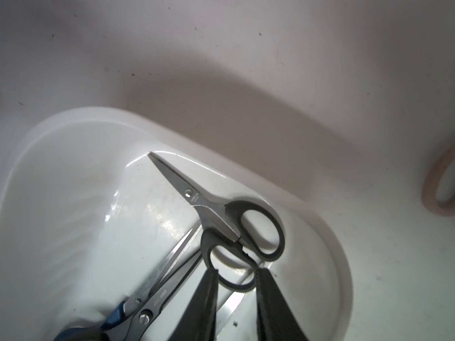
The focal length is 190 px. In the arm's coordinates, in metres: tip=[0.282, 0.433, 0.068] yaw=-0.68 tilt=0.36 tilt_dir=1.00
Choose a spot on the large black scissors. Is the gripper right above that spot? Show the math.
Large black scissors: at (229, 212)
Where the gripper would land: (236, 235)
Gap right in the picture ~ -0.006 m
Gap up in the picture ~ 0.017 m
Picture right, in the arm's axes = (cos(yaw), sin(yaw)) = (cos(-0.68), sin(-0.68)) = (0.778, -0.629)
Picture up, in the arm's axes = (-sin(yaw), cos(yaw)) = (0.629, 0.778)
Move = gap right * picture right + gap up * picture up = -0.006 * (0.778, -0.629) + 0.017 * (0.629, 0.778) = (0.006, 0.017) m
Goal = tip + move = (0.282, 0.433) + (0.006, 0.017) = (0.288, 0.450) m
Distance to move = sqrt(0.006**2 + 0.017**2) = 0.018 m
Lined up (within 0.02 m)? 0.018 < 0.02, so yes
